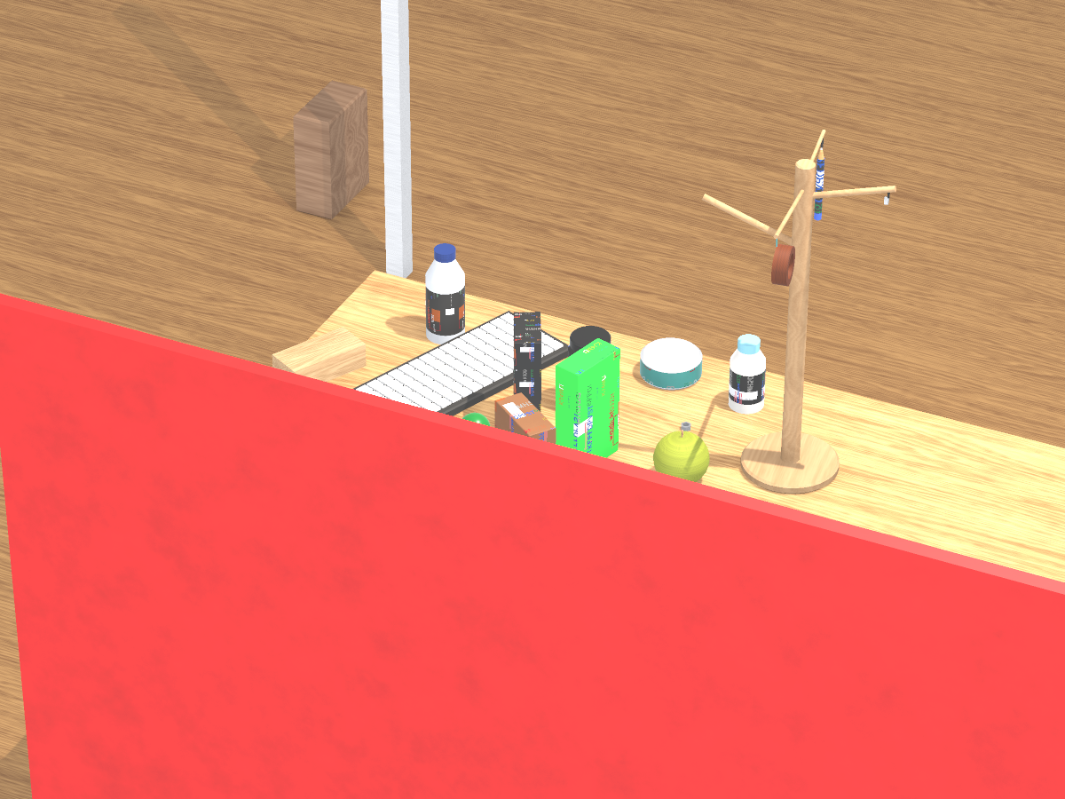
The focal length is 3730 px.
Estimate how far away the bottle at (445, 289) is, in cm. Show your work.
Actual size ≈ 14.3 cm
Opposite edges: (445, 243), (445, 342)
Size in the image = 342 - 243 = 99 px
Depth = focal length * actual size / size in the image = 3730 * 14.3 / 99 = 538.8 cm
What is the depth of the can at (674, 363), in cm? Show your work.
Actual size ≈ 8.3 cm
Opposite edges: (640, 363), (701, 363)
Size in the image = 701 - 640 = 61 px
Depth = focal length * actual size / size in the image = 3730 * 8.3 / 61 = 507.5 cm
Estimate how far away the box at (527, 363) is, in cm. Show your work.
Actual size ≈ 11.3 cm
Opposite edges: (527, 312), (527, 397)
Size in the image = 397 - 312 = 85 px
Depth = focal length * actual size / size in the image = 3730 * 11.3 / 85 = 495.9 cm
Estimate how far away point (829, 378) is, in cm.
656.0
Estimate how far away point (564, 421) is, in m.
4.88
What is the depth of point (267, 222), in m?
6.99
